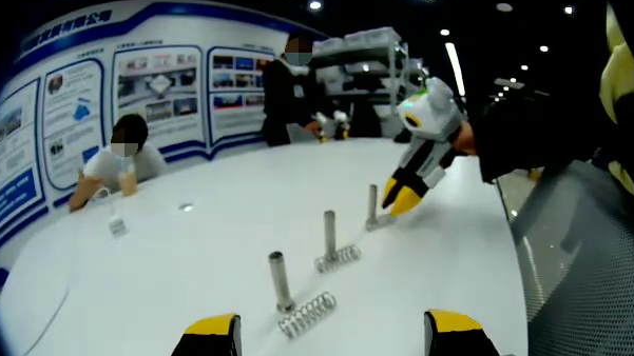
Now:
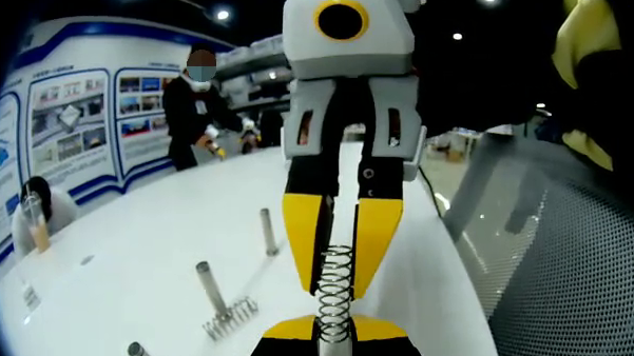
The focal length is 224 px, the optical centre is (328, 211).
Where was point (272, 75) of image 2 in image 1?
[365, 67]
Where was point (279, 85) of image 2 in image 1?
[372, 78]
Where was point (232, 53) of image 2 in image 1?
[326, 42]
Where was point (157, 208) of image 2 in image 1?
[258, 174]
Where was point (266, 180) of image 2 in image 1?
[362, 166]
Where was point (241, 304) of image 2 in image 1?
[345, 253]
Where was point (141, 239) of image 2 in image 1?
[247, 196]
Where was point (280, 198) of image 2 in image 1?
[376, 183]
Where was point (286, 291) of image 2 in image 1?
[382, 249]
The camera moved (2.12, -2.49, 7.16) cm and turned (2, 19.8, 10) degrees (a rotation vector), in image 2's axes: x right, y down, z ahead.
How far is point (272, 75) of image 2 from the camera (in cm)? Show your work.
In image 1: (365, 67)
Lens distortion: too large to triangulate
Depth ≈ 292.9 cm
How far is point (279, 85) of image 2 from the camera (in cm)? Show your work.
In image 1: (372, 78)
Lens distortion: too large to triangulate
Depth ≈ 278.8 cm
